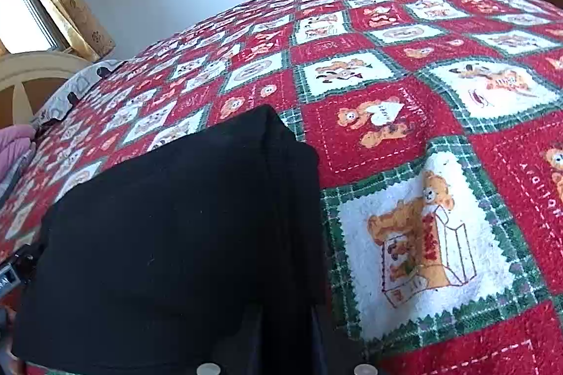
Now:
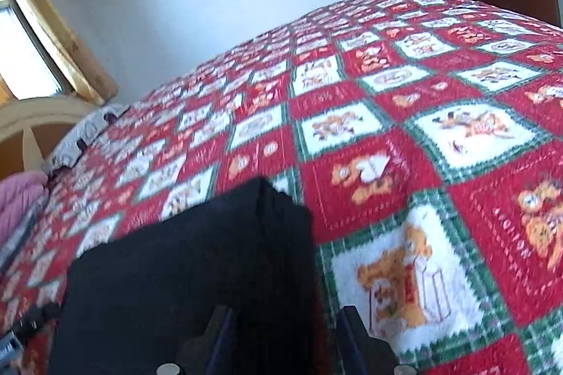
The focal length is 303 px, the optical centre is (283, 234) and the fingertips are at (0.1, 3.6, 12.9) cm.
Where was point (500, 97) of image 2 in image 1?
[520, 59]
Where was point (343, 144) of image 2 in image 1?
[350, 88]
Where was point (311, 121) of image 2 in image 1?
[315, 66]
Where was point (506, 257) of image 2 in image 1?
[536, 215]
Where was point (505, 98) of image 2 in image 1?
[525, 60]
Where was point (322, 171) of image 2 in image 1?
[327, 113]
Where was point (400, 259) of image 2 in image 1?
[417, 210]
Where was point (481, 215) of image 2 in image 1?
[507, 169]
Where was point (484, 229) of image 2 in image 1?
[511, 184]
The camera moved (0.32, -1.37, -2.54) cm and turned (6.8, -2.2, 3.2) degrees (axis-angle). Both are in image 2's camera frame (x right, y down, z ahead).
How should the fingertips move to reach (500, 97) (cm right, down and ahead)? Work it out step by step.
Same point in image 1: (520, 59)
Lens distortion: too large to triangulate
Depth by eye ≈ 18.9 cm
Right of the camera ≈ 18.6 cm
Down from the camera ≈ -11.7 cm
Offset = (right, down, depth) - fingertips = (18.6, -11.7, 18.9) - (0.1, 3.6, 12.9) = (18.5, -15.3, 6.0) cm
Between the fingers? no
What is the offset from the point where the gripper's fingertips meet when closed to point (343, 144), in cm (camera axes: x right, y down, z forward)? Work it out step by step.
Same point in image 1: (350, 88)
Lens distortion: too large to triangulate
Depth by eye ≈ 25.1 cm
Right of the camera ≈ 5.2 cm
Down from the camera ≈ -7.8 cm
Offset = (right, down, depth) - fingertips = (5.2, -7.8, 25.1) - (0.1, 3.6, 12.9) = (5.1, -11.4, 12.2) cm
Between the fingers? no
